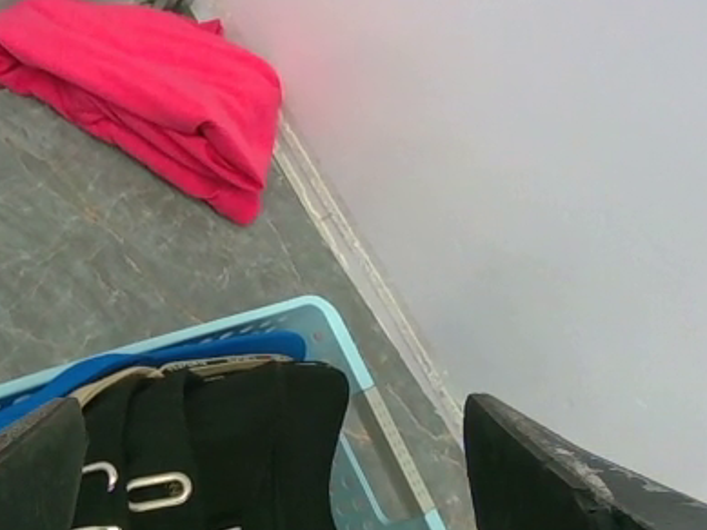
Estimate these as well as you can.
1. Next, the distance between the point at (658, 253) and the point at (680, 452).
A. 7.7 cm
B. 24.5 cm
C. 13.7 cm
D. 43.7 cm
C.
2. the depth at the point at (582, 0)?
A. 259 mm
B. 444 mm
B.
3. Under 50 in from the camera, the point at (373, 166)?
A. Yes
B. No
A.
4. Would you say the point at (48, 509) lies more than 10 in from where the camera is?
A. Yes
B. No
B.
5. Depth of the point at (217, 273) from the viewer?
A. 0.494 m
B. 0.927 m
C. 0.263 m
A.
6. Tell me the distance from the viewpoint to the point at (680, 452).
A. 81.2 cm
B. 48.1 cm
B.
